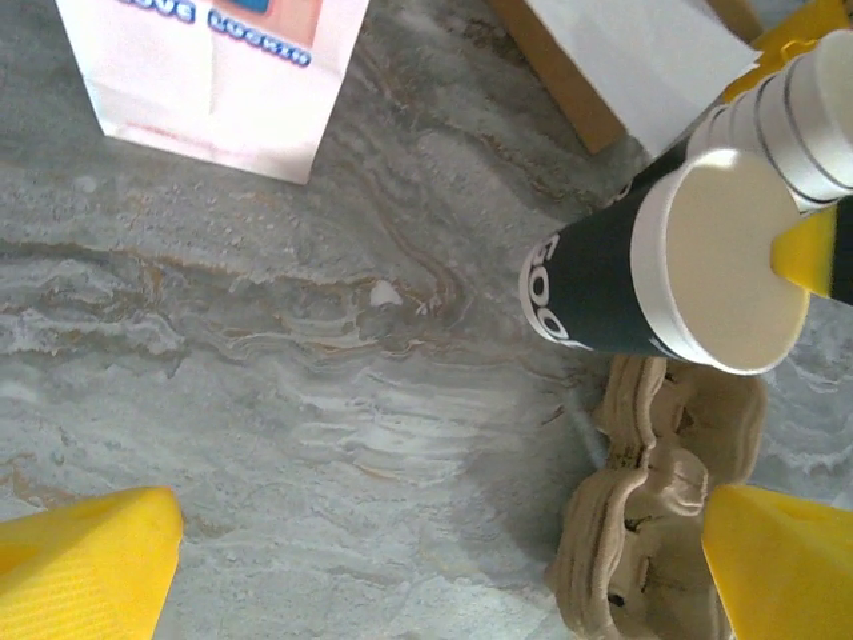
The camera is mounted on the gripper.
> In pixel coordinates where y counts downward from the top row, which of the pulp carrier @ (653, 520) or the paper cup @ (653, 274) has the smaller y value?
the paper cup
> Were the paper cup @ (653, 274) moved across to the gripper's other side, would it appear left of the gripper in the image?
yes
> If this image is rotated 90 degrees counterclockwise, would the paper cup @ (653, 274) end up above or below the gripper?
above
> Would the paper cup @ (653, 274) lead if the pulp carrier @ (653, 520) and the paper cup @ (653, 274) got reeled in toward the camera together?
yes
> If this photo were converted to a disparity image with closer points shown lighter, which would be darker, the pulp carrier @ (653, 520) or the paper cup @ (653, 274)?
the pulp carrier
